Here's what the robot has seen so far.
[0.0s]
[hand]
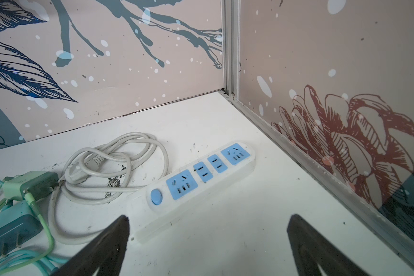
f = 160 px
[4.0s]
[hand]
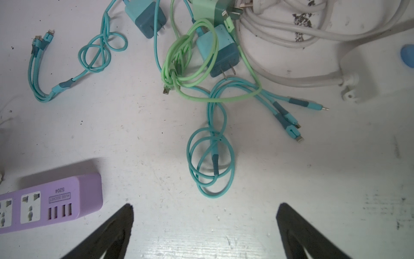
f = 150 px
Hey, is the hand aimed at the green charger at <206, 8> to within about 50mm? No.
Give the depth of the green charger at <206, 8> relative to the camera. It's roughly 178mm from the lens.
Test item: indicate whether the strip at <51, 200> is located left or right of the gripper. Left, no doubt.
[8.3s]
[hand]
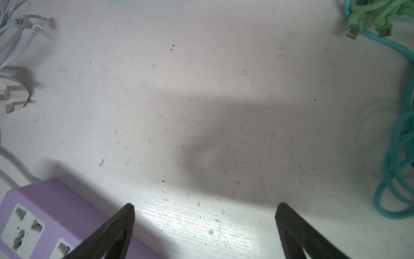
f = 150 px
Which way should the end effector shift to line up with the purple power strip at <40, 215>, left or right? It's left for the purple power strip at <40, 215>.
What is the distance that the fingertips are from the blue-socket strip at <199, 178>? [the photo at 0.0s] Estimated at 124mm.
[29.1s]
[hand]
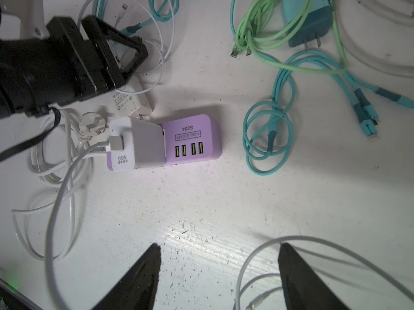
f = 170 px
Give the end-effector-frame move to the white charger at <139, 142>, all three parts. Move the gripper 80mm left, 17mm up and 101mm forward.
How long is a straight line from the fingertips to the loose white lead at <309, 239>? It measures 140mm.
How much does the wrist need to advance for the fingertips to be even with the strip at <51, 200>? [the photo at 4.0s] 67mm from the fingertips.
